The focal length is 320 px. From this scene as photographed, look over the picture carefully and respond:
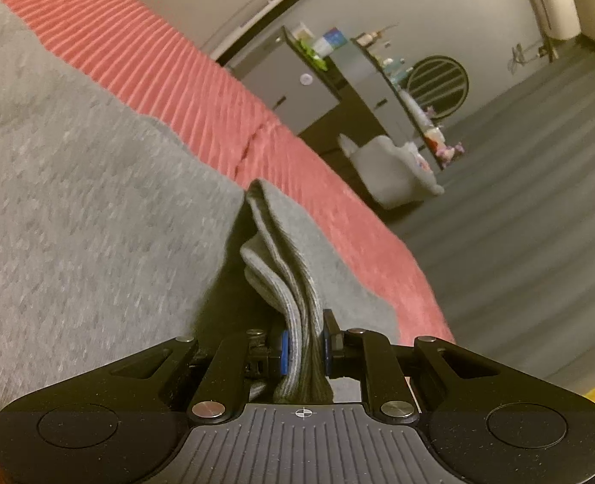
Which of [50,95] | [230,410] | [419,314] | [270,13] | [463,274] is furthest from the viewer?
[463,274]

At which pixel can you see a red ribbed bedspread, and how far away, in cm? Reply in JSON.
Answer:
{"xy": [199, 97], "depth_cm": 33.9}

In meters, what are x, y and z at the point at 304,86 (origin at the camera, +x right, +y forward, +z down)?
(0.026, 1.279, -0.669)

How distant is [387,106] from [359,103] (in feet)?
0.448

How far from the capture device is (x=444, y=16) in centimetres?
131.4

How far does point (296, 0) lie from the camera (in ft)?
3.621

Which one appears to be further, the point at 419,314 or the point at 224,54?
the point at 224,54

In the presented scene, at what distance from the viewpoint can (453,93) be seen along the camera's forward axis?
1655 millimetres

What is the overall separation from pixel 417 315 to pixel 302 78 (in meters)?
1.087

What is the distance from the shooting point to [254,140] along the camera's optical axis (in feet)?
1.313

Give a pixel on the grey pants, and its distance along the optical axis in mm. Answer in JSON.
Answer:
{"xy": [66, 196], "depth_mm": 139}

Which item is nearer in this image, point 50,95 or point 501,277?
point 50,95

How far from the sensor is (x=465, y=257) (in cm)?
139.3

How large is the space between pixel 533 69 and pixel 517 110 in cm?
48.1

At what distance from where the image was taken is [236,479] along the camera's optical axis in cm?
4.3

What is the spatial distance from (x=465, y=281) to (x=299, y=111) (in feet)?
3.557

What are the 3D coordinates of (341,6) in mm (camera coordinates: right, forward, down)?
(210, 1270, -1160)

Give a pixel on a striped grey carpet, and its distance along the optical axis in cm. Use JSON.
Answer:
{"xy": [537, 196], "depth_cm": 124.5}

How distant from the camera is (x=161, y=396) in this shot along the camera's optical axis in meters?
0.064

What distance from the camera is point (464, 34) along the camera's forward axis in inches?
54.59
